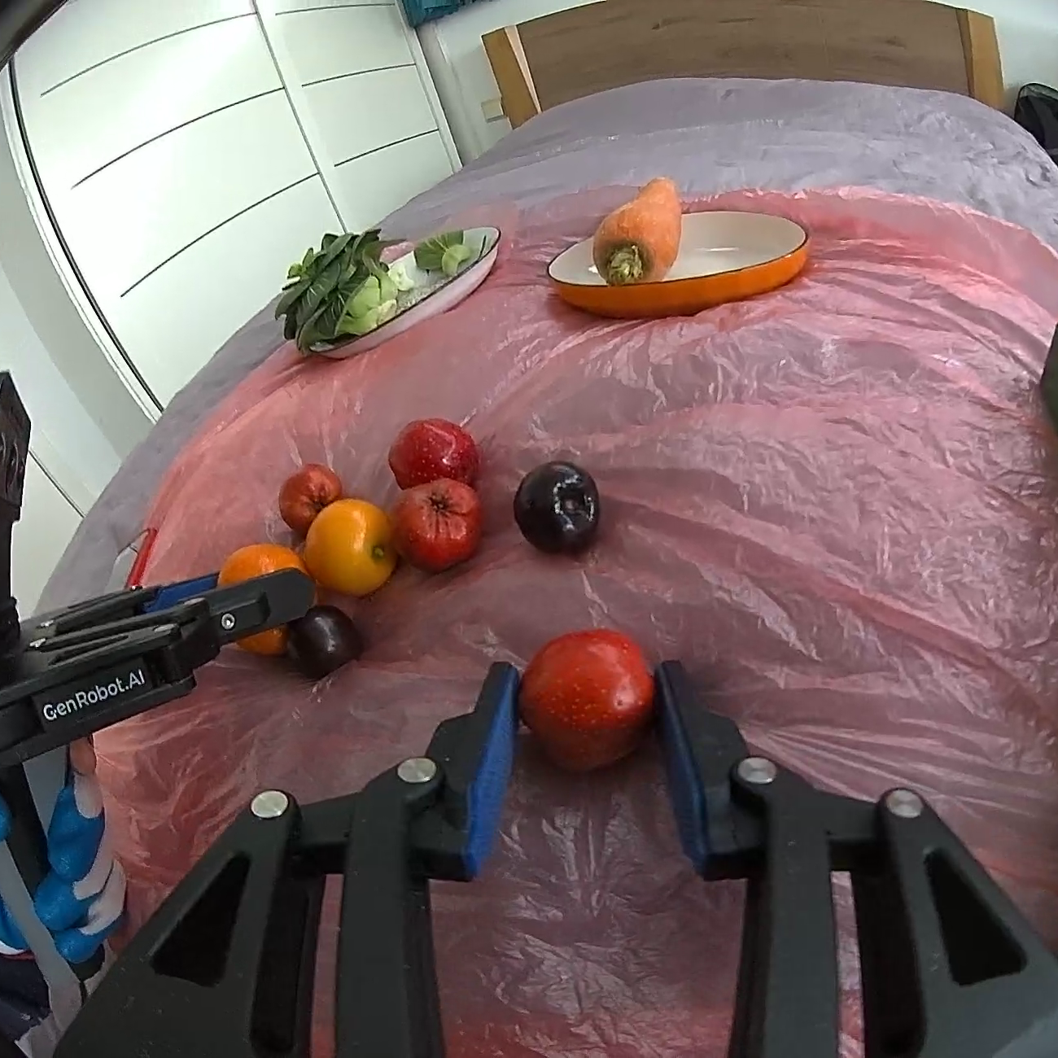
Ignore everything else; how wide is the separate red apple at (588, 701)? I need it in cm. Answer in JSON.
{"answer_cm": 3.0}
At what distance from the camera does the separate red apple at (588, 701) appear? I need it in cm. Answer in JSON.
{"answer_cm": 10.0}
